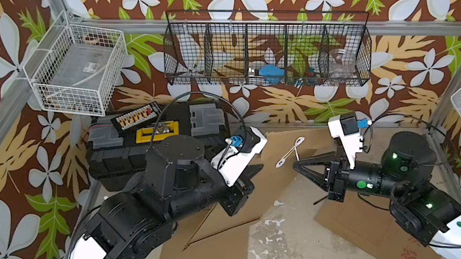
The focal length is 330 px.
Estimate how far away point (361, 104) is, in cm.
119.3
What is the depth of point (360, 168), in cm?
58.0
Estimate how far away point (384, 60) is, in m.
1.056
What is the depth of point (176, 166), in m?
0.413
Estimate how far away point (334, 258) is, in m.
0.919
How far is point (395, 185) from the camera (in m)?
0.563
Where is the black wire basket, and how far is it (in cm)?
(263, 47), 98.3 cm
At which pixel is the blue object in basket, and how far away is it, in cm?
(273, 74), 95.6 cm
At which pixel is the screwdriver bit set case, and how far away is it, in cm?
(125, 120), 96.0 cm
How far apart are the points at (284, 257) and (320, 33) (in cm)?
63.7
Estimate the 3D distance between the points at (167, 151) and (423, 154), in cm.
37.4
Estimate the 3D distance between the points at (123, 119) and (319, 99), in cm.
65.3
